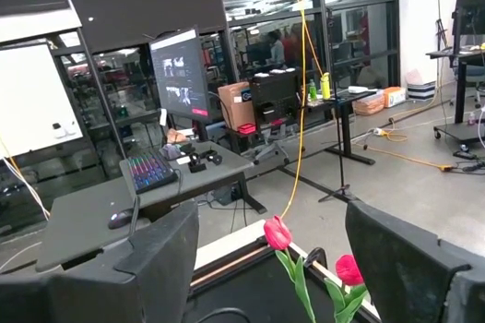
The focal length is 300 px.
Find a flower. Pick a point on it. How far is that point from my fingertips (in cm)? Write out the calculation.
Where the fingertips would meet: at (280, 213), depth: about 10.9 cm
Flower: at (278, 236), depth: about 43.4 cm
Forward = object depth - fingertip depth = 43.4 - 10.9 = 32.5 cm
Right of the fingertips: about 3.0 cm
Down from the fingertips: about 8.9 cm
Distance = sqrt(forward^2 + right^2 + down^2) = sqrt(32.5^2 + 3.0^2 + 8.9^2) = 33.8 cm
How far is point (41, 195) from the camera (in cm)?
325.1
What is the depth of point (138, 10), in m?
3.249
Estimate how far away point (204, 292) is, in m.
0.775
